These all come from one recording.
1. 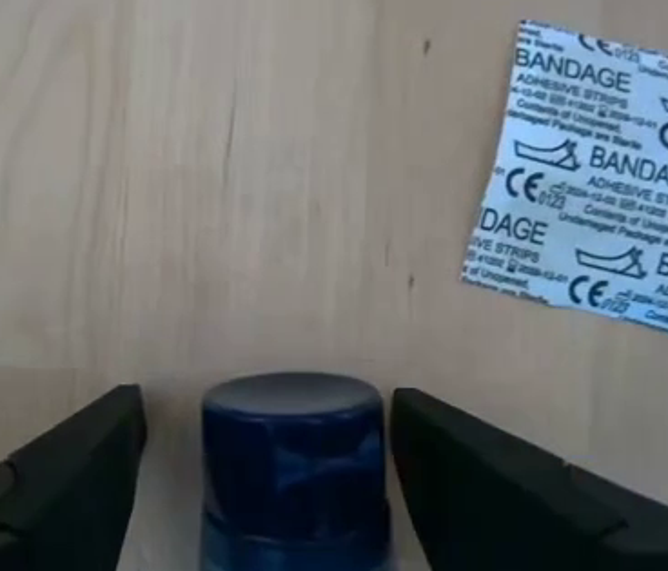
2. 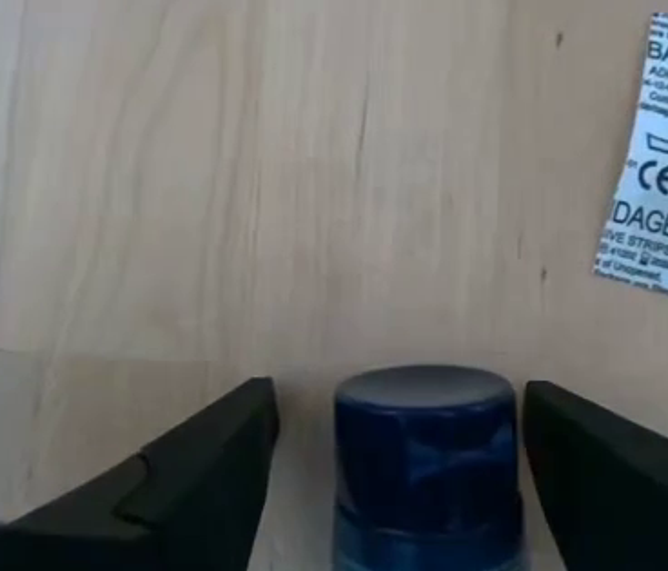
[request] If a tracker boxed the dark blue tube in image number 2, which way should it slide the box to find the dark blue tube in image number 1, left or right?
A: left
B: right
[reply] A
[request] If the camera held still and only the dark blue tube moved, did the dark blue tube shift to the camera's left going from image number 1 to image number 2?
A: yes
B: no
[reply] B
